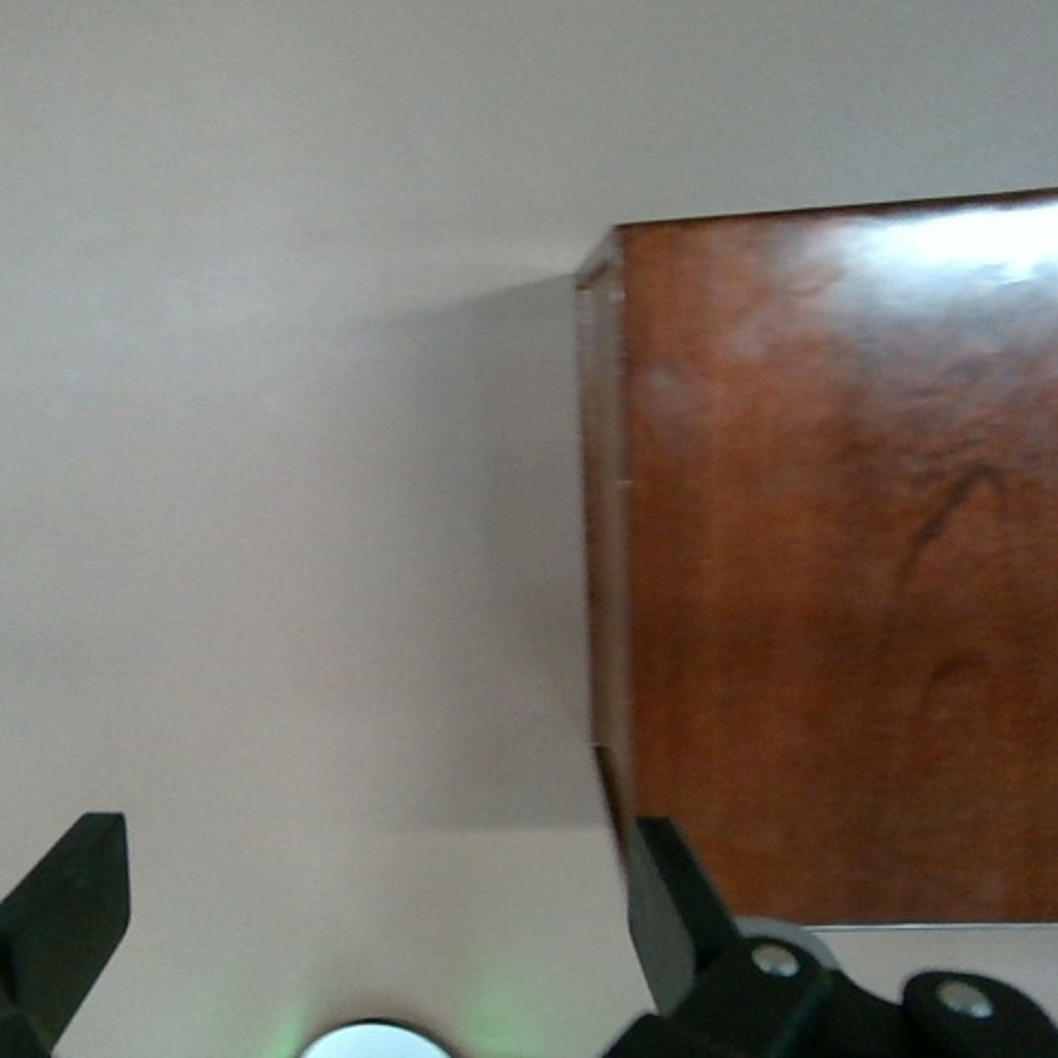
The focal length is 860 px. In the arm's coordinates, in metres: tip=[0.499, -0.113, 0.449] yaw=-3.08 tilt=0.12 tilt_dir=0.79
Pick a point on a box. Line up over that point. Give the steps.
Box: pixel (869, 549)
Going straight down, the gripper lands at: (473, 521)
Error right in the picture ≈ 0.188 m
Error up in the picture ≈ 0.017 m (measured parallel to the ground, though from here the point appears below the landing spot)
Picture right, in the arm's axes = (cos(yaw), sin(yaw)) = (cos(-3.08), sin(-3.08)) = (-0.998, -0.062)
Picture up, in the arm's axes = (-sin(yaw), cos(yaw)) = (0.062, -0.998)
Move = error right · picture right + error up · picture up = 0.188 · (-0.998, -0.062) + 0.017 · (0.062, -0.998) = (-0.187, -0.029) m
Goal = tip + move = (0.499, -0.113) + (-0.187, -0.029) = (0.312, -0.142) m
Distance to move = √((-0.187)² + (-0.029)²) = 0.189 m
Already lined up (within 0.02 m)? 0.189 ≥ 0.02, so no
